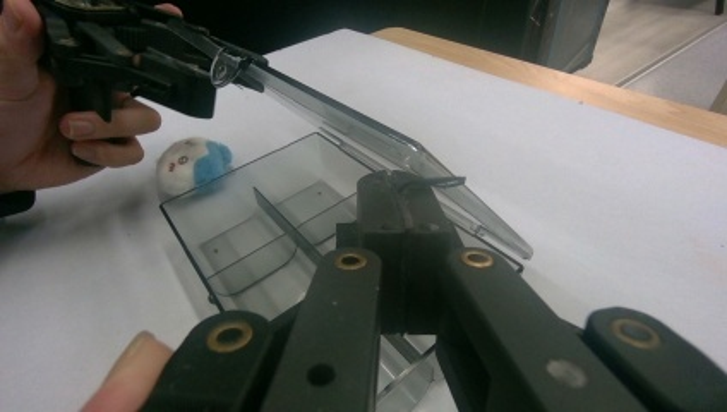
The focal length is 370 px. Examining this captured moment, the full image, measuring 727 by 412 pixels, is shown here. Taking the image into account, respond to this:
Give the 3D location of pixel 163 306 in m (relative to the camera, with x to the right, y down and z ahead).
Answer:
(-0.123, 0.062, 0.229)

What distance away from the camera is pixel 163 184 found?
0.965ft

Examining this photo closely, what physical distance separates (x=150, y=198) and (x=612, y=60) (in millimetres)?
2384

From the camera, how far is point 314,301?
61 mm

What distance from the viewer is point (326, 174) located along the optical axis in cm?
32.0

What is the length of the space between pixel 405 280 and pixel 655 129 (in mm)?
359

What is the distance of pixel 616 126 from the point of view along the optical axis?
336mm

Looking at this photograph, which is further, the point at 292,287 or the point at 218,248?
the point at 218,248

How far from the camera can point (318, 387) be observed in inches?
1.79

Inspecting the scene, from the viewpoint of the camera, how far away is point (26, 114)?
228mm

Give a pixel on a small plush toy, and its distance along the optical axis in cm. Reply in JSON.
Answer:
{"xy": [192, 165], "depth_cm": 29.8}

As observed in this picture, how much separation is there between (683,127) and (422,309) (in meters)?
0.417

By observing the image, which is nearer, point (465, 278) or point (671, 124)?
point (465, 278)

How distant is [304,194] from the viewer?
0.301 meters

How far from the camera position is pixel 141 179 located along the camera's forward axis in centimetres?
33.7

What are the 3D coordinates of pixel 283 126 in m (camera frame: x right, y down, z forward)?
(-0.082, -0.083, 0.388)

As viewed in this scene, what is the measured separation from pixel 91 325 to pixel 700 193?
414 millimetres
